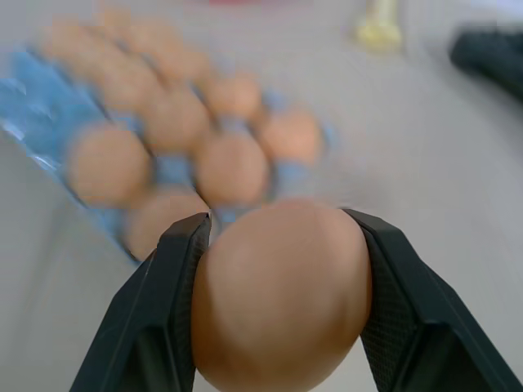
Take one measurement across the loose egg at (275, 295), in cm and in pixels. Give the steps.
Actual span: about 4.0 cm
Opposite edges: (194, 295), (370, 295)
Span in pixels = 370 - 194 = 176 px
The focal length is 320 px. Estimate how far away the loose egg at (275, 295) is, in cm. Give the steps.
Distance from the camera = focal length * actual span / span in pixels = 320 * 4.0 / 176 = 7.3 cm
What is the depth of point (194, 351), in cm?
6.9
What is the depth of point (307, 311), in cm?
6.7
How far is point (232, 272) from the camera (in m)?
0.071
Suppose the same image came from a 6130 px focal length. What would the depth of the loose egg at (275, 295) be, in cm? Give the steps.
Distance from the camera = focal length * actual span / span in pixels = 6130 * 4.0 / 176 = 139.3 cm
